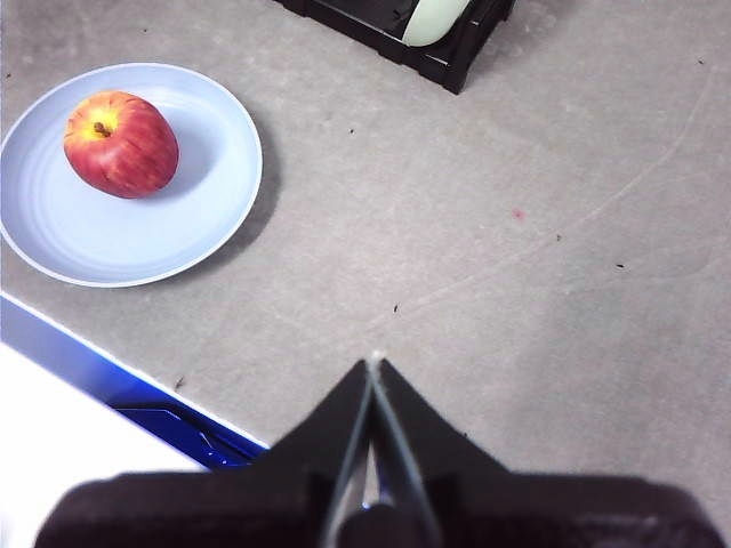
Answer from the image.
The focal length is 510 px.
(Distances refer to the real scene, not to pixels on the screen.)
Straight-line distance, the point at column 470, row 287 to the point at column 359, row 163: 14.1 centimeters.
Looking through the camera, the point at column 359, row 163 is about 43.7 centimeters away.
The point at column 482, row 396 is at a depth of 37.1 centimeters.
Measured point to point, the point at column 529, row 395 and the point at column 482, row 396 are 3.4 centimeters apart.
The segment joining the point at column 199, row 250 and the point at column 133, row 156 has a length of 7.7 centimeters.
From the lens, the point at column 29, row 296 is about 37.7 centimeters away.
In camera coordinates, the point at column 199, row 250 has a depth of 38.0 centimeters.
